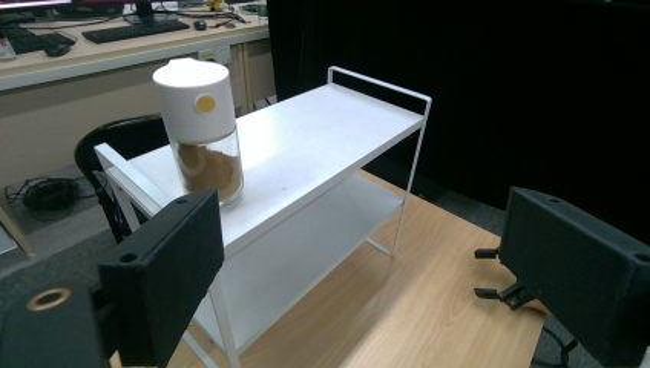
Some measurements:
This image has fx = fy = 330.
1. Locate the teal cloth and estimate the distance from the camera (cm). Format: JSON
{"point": null, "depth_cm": null}
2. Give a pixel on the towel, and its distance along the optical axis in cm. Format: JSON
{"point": null, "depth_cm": null}
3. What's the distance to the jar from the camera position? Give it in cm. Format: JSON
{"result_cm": 28.8}
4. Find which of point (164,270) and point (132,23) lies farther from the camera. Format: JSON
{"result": "point (132,23)"}
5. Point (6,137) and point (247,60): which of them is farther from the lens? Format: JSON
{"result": "point (247,60)"}
